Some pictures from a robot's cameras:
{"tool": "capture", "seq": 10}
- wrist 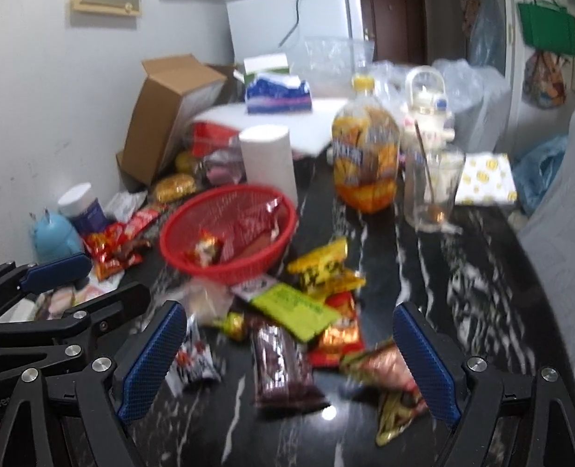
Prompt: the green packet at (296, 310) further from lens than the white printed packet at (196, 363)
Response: Yes

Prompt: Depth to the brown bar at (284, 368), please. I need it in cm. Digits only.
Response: 22.7

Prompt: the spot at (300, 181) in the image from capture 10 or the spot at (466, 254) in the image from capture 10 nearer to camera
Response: spot at (466, 254) in the image from capture 10

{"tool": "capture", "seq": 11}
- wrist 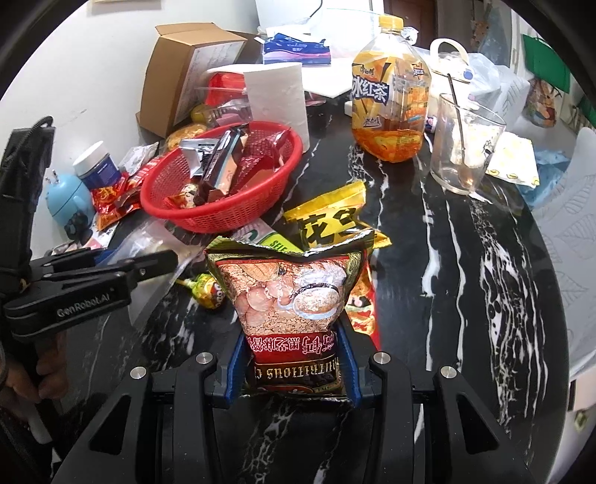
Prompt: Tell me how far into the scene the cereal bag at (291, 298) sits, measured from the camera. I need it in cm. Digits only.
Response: 8.4

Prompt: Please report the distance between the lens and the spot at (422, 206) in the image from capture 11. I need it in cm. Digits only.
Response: 21.6

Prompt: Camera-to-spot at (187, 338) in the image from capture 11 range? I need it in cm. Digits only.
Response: 16.2

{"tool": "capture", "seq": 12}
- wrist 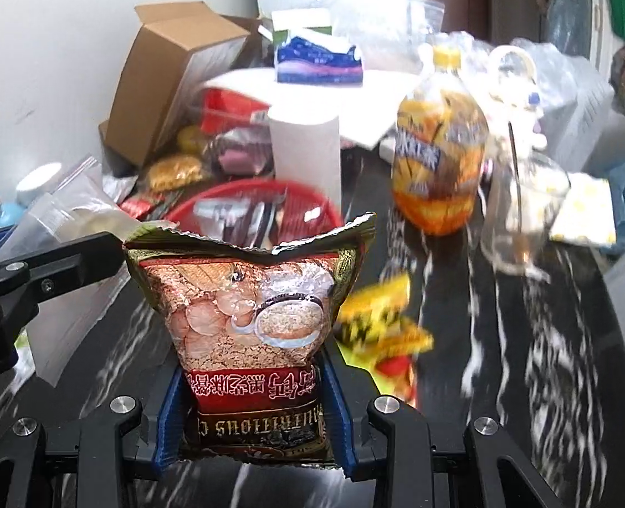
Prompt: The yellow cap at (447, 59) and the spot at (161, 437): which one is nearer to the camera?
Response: spot at (161, 437)

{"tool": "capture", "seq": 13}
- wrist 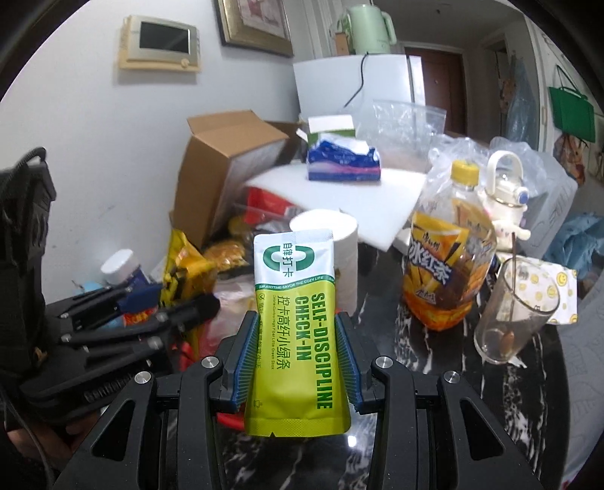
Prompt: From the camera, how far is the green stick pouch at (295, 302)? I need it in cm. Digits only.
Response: 12.7

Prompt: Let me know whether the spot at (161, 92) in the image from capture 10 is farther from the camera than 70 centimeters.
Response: No

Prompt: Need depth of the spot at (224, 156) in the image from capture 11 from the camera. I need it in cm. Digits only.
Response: 19.2

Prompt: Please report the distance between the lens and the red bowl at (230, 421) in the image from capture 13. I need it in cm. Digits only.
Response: 15.3

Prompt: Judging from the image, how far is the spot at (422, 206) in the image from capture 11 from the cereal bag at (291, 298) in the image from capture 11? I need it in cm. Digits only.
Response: 20.5

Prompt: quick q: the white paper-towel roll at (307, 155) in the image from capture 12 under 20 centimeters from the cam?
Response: No

